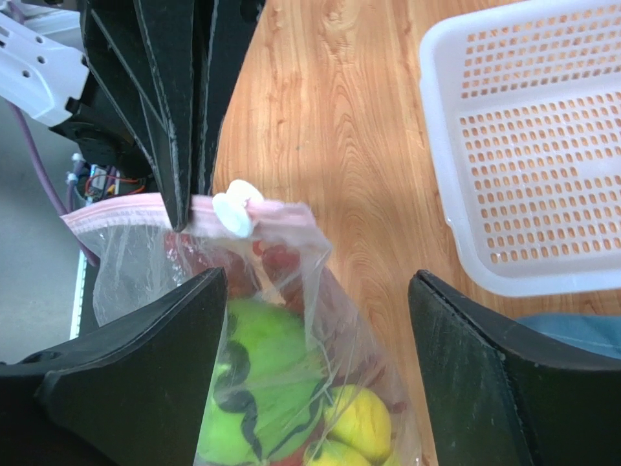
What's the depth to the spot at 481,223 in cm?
42.3
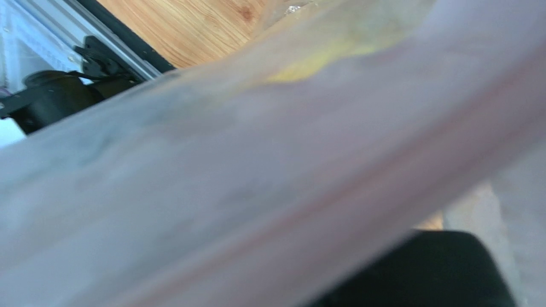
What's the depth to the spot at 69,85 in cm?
30.2
